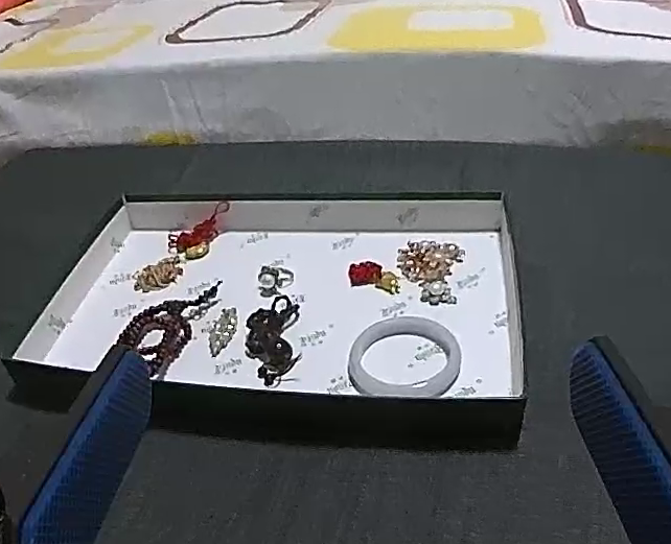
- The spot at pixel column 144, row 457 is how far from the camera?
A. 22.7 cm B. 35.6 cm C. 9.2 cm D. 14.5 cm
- B. 35.6 cm
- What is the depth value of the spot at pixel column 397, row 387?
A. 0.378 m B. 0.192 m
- A. 0.378 m
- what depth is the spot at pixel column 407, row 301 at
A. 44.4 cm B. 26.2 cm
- A. 44.4 cm
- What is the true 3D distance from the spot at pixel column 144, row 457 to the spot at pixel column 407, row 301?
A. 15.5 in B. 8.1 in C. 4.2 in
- B. 8.1 in
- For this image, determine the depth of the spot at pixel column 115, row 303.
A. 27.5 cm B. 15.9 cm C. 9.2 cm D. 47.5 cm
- D. 47.5 cm
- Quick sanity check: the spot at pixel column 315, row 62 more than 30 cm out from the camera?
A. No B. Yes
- B. Yes
